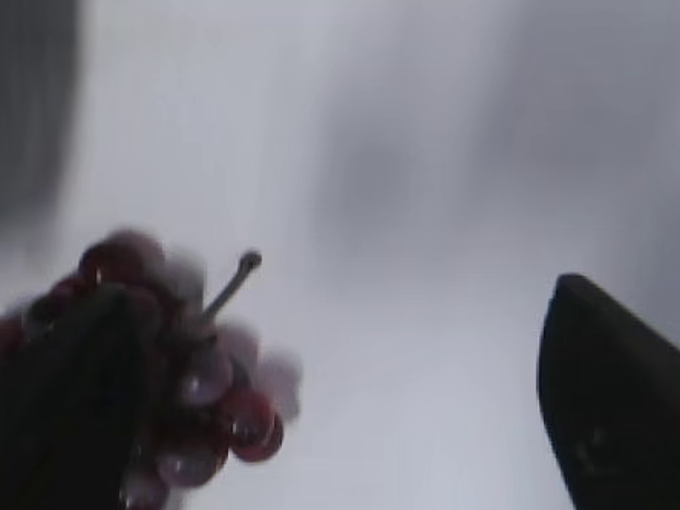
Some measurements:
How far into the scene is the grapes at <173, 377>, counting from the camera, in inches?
Roughly 8.8 in.
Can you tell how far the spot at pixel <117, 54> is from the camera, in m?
Roughly 0.198 m.
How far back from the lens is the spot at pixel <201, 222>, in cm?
Roughly 22.4 cm.
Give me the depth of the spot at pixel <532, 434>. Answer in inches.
Roughly 10.4 in.
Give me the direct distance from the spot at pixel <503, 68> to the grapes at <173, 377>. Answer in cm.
Roughly 12.7 cm.
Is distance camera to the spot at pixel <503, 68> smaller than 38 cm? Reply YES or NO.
YES.
